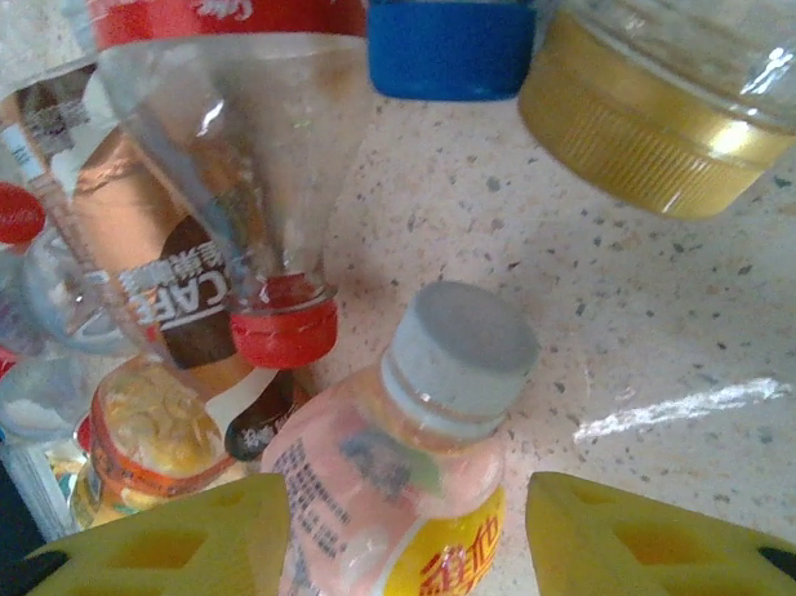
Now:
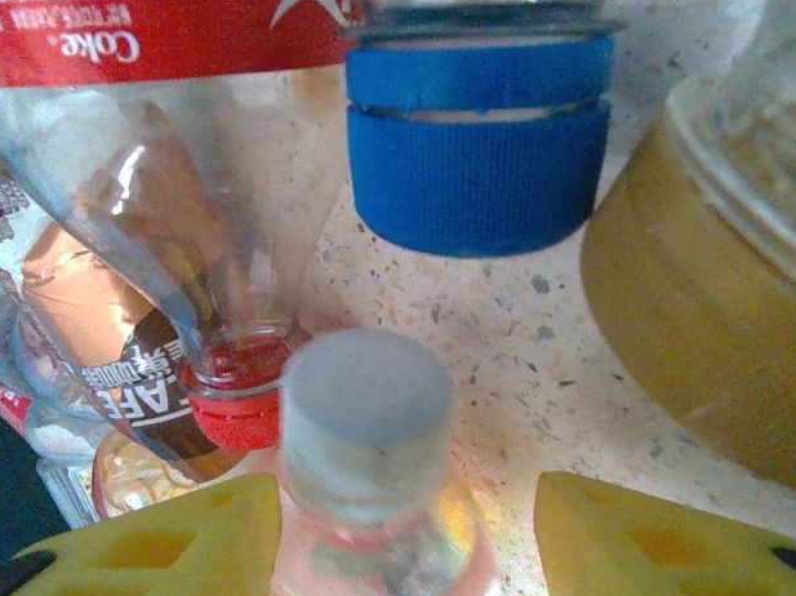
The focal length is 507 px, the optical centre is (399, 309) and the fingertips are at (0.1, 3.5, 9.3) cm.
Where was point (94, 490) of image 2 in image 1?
[96, 430]
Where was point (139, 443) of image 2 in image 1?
[158, 358]
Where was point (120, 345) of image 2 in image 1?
[160, 245]
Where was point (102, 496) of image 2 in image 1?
[106, 430]
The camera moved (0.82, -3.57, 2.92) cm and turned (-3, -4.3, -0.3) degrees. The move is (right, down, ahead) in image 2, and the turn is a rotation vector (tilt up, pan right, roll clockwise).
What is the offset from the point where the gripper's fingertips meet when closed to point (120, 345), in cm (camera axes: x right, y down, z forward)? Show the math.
In image 1: (160, 245)
Lens distortion: small
Corrected for the turn = (160, 245) rotated by (3, 4.3, 0.3) degrees = (204, 219)
Shift in y = 219 - 345 = -126 px
Pixels from centre = 219 - 309 = -90 px
Depth = (focal length · move down - pixels from centre · move ahead) / shift = (507 · (-3.57) - (-90) · 2.92) / (-126) = (-1809.99 - (-262.8)) / (-126) = -1547.19 / (-126) = 12.3 cm
Right of the camera = (x - centre x) · depth / focal length = (120 - 399) · 12.3 / 507 = -6.8 cm
Down from the camera = (y - centre y) · depth / focal length = (345 - 309) · 12.3 / 507 = 0.9 cm
From the fingertips = (right, down, depth) - fingertips = (-6.8, 0.9, 12.3) - (0.1, 3.5, 9.3) = (-6.9, -2.6, 3.0) cm
If I closed now, would that point be between the fingertips? no
